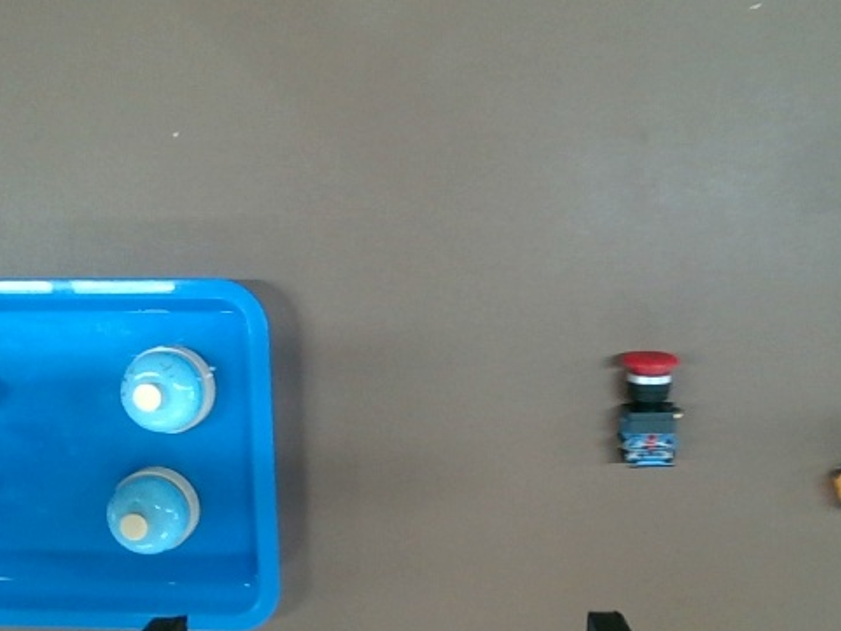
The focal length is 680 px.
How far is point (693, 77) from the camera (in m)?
0.452
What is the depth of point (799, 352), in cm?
47.6
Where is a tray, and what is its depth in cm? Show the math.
Position in the image: (81, 446)
Endpoints: (75, 280), (75, 628)
Apparent size = 628 - 280 = 348 px
Physical size ≈ 26.3 cm
Distance = focal length * physical size / apparent size = 680 * 26.3 / 348 = 51.4 cm
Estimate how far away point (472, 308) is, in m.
0.485
